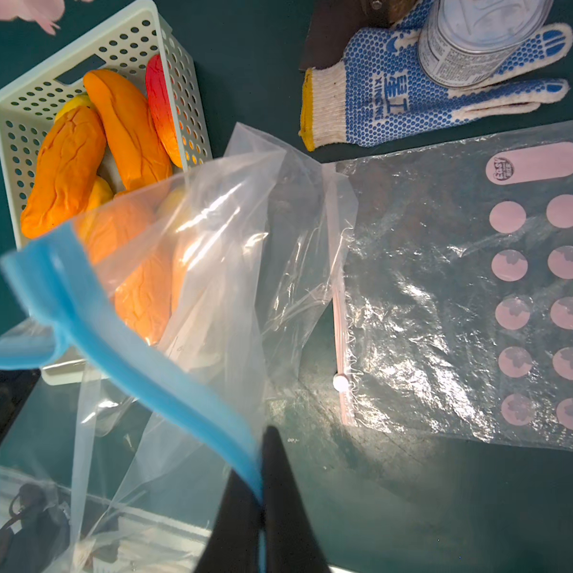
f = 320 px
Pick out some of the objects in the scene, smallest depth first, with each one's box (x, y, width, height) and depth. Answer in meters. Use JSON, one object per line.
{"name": "metal tin can", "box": [418, 0, 134, 88], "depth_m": 0.235}
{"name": "blue white work glove", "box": [300, 0, 273, 151], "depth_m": 0.304}
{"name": "brown leather item", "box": [299, 0, 118, 71], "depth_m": 0.319}
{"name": "orange sweet potato", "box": [146, 54, 36, 112], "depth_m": 0.346}
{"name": "orange sweet potato", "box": [84, 70, 88, 122], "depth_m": 0.348}
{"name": "orange sweet potato", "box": [21, 106, 85, 133], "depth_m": 0.358}

